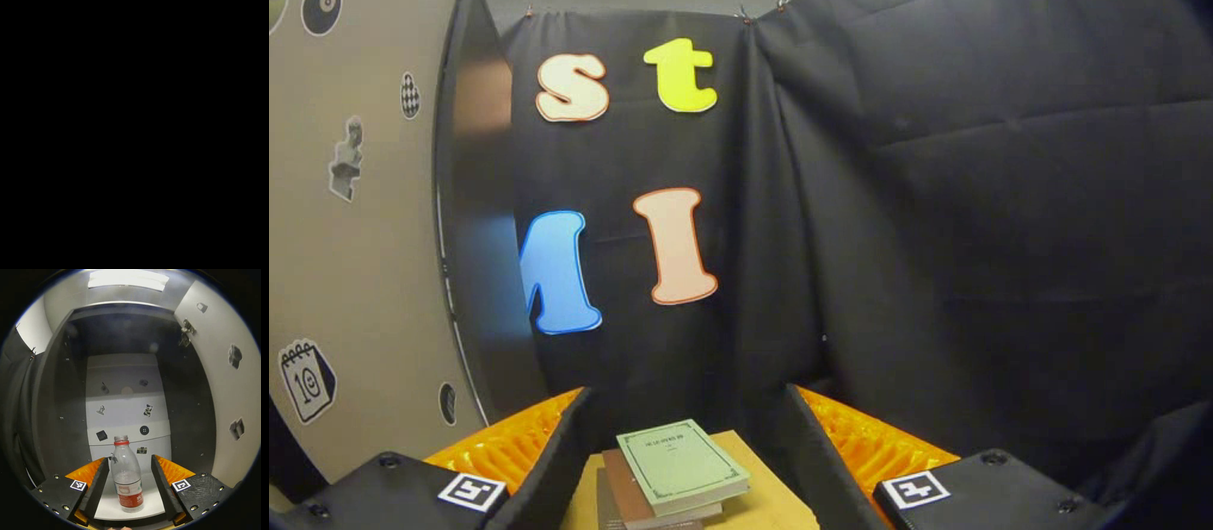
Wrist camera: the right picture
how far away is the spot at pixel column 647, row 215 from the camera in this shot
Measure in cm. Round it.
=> Its depth is about 87 cm.
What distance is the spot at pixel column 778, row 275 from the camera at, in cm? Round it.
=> I'd say 94 cm.
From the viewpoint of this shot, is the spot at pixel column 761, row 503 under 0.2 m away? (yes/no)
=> No.
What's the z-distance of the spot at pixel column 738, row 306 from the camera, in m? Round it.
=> Maybe 0.93 m.
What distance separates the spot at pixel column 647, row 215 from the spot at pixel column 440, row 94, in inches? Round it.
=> Roughly 24 in in a straight line.
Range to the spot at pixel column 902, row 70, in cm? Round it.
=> Its depth is about 73 cm.
